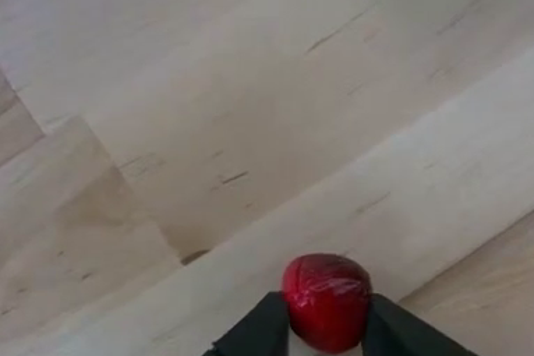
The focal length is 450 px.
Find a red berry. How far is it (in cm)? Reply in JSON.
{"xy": [326, 286], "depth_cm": 10.0}
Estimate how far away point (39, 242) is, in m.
0.110
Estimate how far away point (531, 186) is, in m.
0.112
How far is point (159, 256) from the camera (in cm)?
11.2
